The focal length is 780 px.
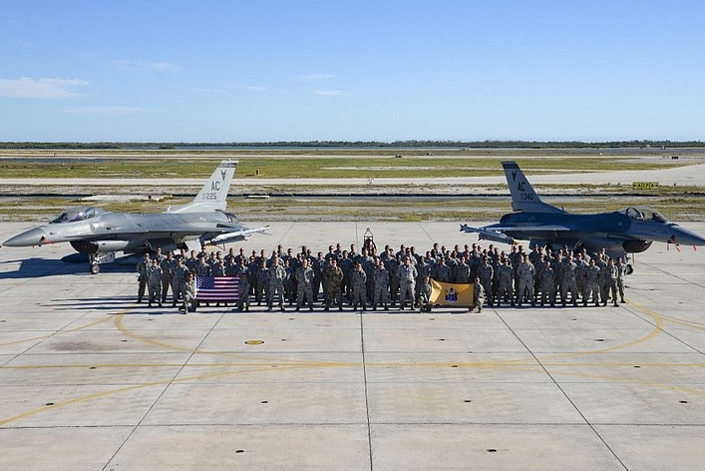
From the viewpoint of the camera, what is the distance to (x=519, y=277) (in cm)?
2081

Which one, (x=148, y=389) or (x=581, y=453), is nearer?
(x=581, y=453)

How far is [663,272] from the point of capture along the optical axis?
26.4 m

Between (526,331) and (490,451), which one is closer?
(490,451)

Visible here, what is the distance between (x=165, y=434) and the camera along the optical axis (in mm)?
11349

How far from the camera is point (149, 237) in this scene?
2756 centimetres

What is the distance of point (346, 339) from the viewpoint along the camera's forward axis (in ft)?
56.2

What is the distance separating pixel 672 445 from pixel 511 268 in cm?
1006

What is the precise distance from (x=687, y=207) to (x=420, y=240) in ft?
80.7

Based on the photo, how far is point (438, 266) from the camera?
2066cm

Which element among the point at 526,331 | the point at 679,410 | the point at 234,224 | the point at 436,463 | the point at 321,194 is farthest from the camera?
the point at 321,194

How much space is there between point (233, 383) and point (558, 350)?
6788mm

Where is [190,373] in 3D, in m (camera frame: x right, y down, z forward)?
(-3.01, 2.57, 14.53)

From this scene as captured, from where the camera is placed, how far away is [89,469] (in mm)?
10128

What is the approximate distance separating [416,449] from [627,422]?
11.4ft

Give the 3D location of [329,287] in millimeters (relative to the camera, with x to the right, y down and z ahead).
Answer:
(-591, 1351, 20119)

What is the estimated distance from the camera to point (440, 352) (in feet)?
52.6

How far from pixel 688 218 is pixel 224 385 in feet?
120

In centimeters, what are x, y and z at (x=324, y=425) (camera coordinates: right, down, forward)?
(-42, 286, 1170)

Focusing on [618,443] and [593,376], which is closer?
[618,443]

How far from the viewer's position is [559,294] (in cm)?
2163

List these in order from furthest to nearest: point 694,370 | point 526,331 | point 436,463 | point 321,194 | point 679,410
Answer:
1. point 321,194
2. point 526,331
3. point 694,370
4. point 679,410
5. point 436,463

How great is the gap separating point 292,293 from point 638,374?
9.42 metres
